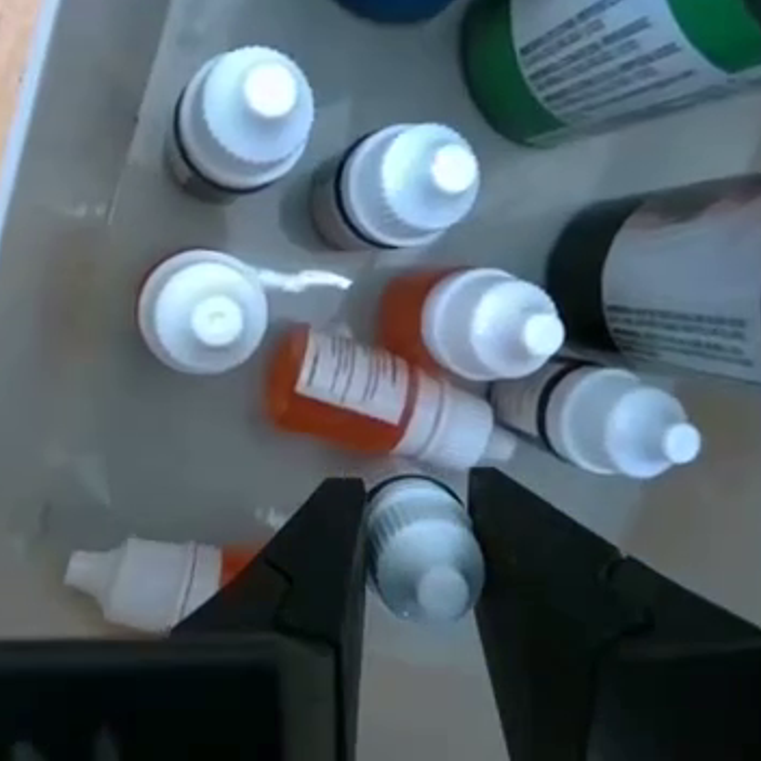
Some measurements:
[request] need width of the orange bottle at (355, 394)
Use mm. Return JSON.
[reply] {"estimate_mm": 18}
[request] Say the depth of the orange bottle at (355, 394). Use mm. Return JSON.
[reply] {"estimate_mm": 124}
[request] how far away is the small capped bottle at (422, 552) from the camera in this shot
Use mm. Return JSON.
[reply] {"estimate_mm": 85}
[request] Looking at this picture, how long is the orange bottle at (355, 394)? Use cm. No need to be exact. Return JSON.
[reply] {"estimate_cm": 5}
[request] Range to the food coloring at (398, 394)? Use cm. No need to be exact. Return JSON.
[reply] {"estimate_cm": 13}
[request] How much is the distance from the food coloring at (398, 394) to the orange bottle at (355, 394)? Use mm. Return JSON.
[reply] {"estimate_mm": 8}
